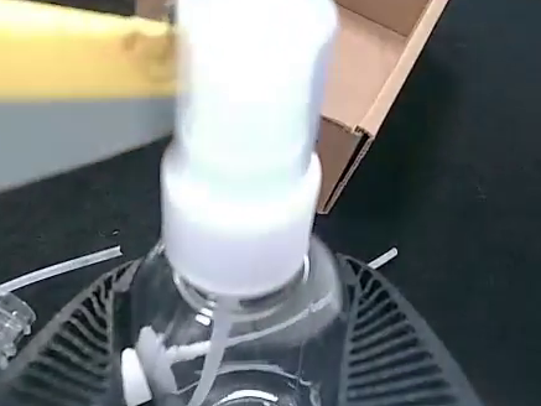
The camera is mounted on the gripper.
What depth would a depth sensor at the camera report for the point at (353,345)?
approximately 9.8 cm
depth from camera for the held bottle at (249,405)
approximately 10.7 cm
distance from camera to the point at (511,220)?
approximately 26.0 cm
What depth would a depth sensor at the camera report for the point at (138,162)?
approximately 23.0 cm
